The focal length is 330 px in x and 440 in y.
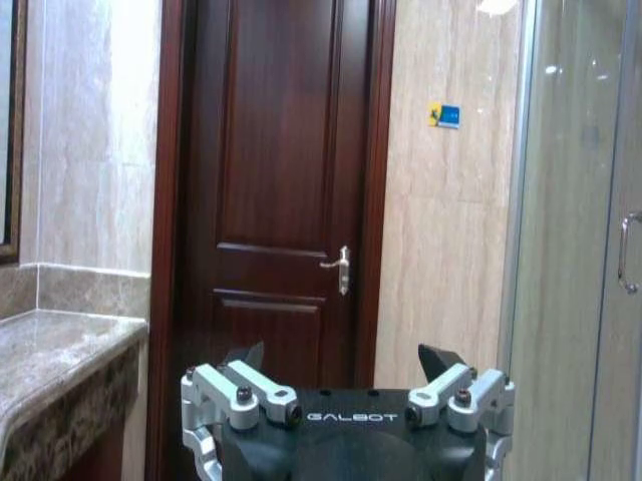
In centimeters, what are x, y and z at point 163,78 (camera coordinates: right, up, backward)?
(-57.3, 43.4, -114.2)

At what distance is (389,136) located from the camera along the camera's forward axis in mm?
1234

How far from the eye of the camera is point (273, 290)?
50.78 inches

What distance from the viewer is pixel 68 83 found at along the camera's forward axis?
1.131m

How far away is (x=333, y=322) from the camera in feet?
4.307

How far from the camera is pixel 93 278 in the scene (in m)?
1.123

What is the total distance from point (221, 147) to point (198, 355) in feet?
2.004

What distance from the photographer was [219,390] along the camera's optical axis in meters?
0.140

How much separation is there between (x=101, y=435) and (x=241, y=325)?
0.501 m

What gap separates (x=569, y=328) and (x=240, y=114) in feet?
4.133

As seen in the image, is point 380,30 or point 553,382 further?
point 380,30

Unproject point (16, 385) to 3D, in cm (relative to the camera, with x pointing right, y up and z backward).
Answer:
(-62.5, -21.6, -65.8)

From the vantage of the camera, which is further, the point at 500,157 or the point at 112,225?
the point at 500,157

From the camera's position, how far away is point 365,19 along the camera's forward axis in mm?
1312

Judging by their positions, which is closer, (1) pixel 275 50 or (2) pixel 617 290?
(2) pixel 617 290

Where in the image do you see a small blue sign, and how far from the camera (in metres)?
(445, 114), 1.254 metres

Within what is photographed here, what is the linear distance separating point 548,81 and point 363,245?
0.810m

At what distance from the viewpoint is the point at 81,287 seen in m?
1.118
